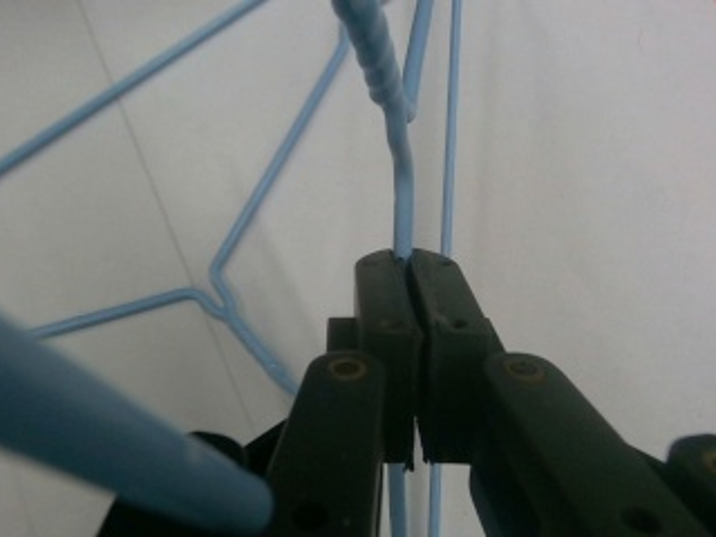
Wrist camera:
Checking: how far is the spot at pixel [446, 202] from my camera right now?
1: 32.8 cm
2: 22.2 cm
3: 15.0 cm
2
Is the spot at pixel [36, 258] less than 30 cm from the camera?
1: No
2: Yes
2
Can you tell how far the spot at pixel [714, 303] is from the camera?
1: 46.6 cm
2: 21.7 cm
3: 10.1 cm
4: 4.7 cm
2
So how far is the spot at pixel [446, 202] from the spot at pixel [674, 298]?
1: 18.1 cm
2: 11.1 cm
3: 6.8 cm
2
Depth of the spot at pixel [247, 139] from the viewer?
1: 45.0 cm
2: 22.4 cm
2
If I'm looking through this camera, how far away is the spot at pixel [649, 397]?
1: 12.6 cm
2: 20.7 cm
2
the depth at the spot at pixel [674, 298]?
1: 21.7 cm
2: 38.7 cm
1
